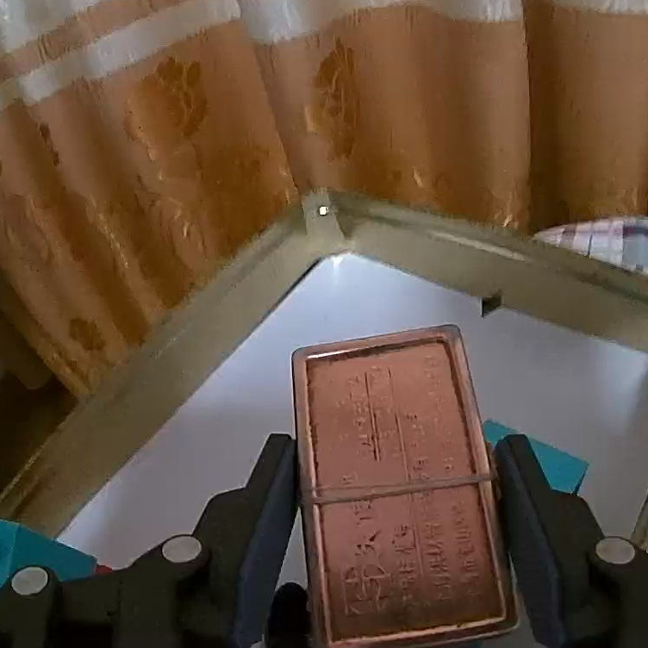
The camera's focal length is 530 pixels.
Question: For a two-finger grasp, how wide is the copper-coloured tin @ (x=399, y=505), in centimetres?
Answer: Roughly 4.1 centimetres.

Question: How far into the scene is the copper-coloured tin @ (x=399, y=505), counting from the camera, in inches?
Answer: Roughly 4.2 inches.

